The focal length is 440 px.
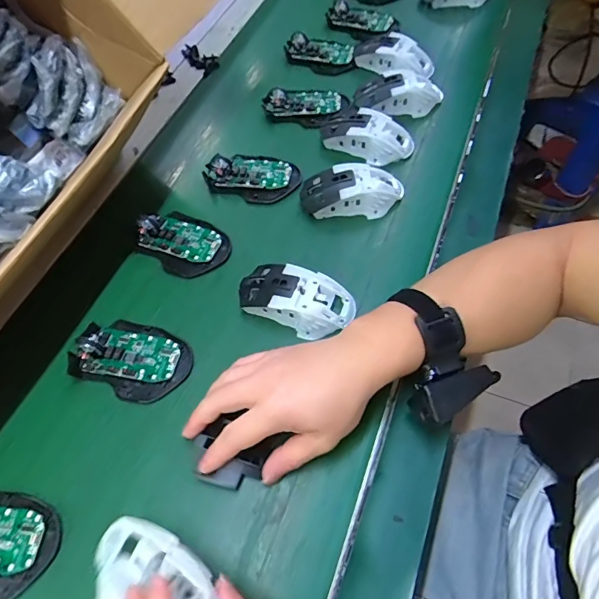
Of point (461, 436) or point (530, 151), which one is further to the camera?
point (530, 151)

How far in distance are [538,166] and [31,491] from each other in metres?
1.295

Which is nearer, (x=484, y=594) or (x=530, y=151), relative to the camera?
(x=484, y=594)

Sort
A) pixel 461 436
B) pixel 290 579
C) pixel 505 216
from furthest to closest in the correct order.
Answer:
pixel 505 216, pixel 461 436, pixel 290 579

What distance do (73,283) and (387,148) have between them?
1.690ft

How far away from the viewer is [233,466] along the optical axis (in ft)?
1.173

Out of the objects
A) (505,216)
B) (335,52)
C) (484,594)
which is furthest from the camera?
(505,216)

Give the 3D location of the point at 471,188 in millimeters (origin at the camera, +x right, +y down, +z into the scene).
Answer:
(197, -128, 505)

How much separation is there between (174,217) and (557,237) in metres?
0.390

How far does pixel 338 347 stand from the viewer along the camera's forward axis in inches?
13.80

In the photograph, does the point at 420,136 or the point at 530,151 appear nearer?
the point at 420,136

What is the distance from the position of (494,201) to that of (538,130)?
115.9 cm

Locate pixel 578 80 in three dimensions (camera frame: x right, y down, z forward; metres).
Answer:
(0.602, -0.472, 0.950)

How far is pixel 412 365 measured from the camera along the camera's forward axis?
1.134 ft

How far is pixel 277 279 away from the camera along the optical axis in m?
0.424

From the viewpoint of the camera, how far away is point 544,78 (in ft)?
3.099

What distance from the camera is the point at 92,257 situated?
2.280 feet

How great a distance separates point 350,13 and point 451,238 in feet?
1.472

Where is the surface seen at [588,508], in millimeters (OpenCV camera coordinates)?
(251, 182, 382)

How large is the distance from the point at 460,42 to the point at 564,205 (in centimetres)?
71.6

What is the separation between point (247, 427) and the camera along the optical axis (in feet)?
1.079

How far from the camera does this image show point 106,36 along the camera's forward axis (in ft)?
1.473

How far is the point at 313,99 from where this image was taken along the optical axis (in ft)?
1.960
